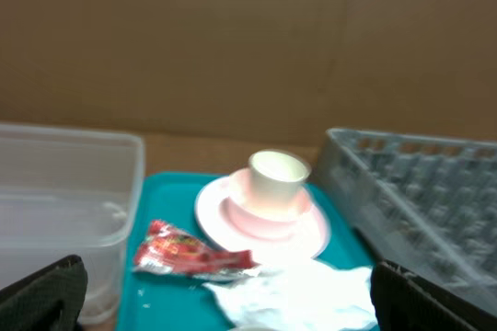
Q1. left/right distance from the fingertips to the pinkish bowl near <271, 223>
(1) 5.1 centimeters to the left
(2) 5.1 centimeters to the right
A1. 2

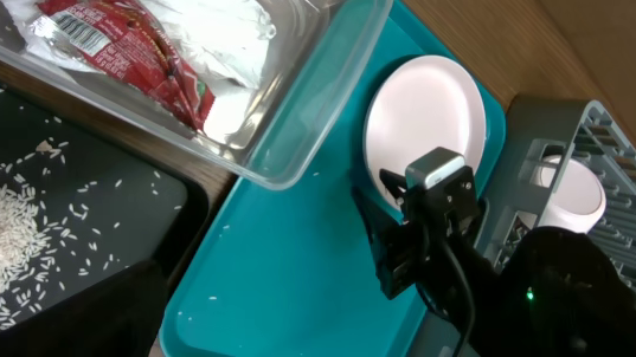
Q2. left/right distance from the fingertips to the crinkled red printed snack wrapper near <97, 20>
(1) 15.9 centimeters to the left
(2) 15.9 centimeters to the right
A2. 1

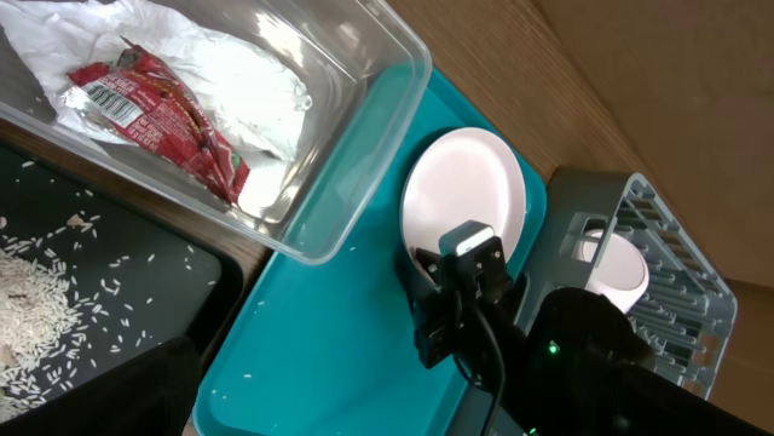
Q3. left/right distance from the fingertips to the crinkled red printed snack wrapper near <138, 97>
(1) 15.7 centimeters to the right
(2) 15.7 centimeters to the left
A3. 2

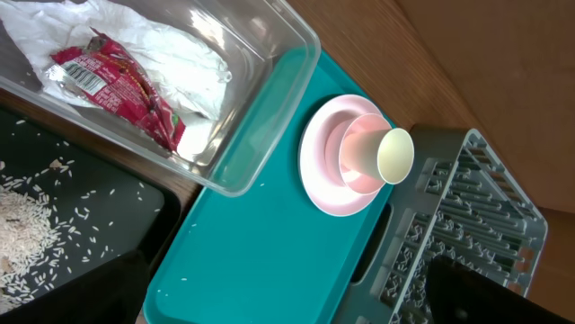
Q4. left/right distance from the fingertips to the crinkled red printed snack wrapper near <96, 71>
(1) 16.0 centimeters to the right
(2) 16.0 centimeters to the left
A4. 2

